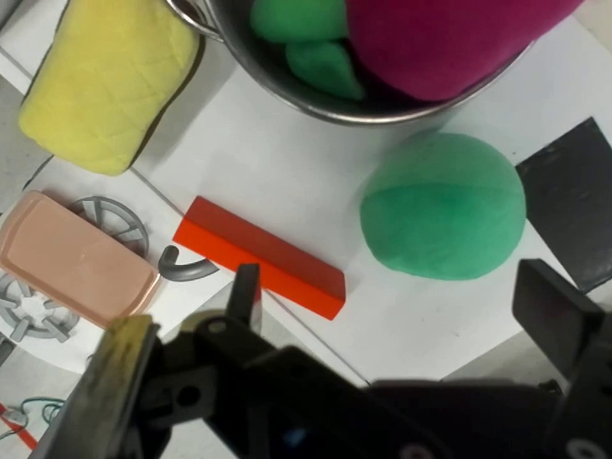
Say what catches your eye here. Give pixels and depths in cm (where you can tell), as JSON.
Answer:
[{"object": "metal pot", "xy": [368, 119], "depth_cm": 17.0}, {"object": "red-orange block", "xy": [262, 254]}, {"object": "green plushie", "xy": [444, 206], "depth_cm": 17.9}]

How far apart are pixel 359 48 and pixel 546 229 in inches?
5.67

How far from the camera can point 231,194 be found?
24.3 centimetres

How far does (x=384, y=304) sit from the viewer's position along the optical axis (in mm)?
264

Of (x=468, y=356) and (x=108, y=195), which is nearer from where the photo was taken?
(x=468, y=356)

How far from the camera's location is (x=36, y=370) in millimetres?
1399

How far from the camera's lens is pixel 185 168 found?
23.8cm

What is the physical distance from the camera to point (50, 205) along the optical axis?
641 millimetres

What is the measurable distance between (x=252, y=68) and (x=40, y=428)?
1719mm

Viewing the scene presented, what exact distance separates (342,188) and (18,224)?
0.594 metres

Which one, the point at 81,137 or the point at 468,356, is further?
the point at 468,356

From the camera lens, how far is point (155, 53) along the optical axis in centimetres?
17.1

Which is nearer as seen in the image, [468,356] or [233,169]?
[233,169]

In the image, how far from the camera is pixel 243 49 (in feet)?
0.532

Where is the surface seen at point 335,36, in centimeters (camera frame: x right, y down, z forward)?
(1.0, -6.8, 16.5)

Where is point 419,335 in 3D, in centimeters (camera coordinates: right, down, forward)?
(6.5, 6.1, 27.1)

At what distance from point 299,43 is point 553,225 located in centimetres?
15.5

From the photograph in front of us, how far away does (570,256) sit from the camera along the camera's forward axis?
9.47 inches
